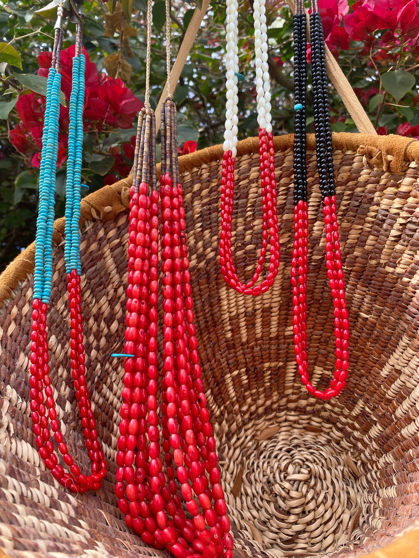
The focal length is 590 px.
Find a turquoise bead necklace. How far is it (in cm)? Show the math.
Position in the image: (74, 278)
Edges: (60, 4), (63, 486)
Size in pixels = sqrt((63 - 60)^2 + (486 - 4)^2) = 482 px
True size ≈ 31.8 cm
Depth = focal length * true size / size in pixels = 590 * 31.8 / 482 = 38.9 cm
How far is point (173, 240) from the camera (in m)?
0.411
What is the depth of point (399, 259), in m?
0.476
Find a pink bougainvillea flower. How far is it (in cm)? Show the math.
Position in the image: (119, 102)
Edges: (108, 80), (131, 127)
Size in pixels = sqrt((131 - 108)^2 + (127 - 80)^2) = 52 px
True size ≈ 4.1 cm
Depth = focal length * true size / size in pixels = 590 * 4.1 / 52 = 46.5 cm
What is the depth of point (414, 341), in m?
0.477
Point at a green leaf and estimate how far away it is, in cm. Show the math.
Position in the image: (36, 84)
Edges: (13, 72), (65, 100)
Size in pixels = sqrt((65 - 13)^2 + (100 - 72)^2) = 59 px
True size ≈ 4.1 cm
Depth = focal length * true size / size in pixels = 590 * 4.1 / 59 = 41.0 cm
